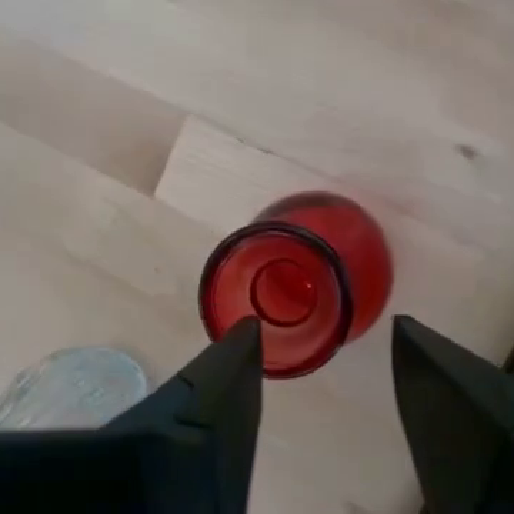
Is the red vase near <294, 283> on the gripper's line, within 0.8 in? Yes
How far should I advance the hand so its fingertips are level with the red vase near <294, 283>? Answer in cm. Looks like 2.4 cm.
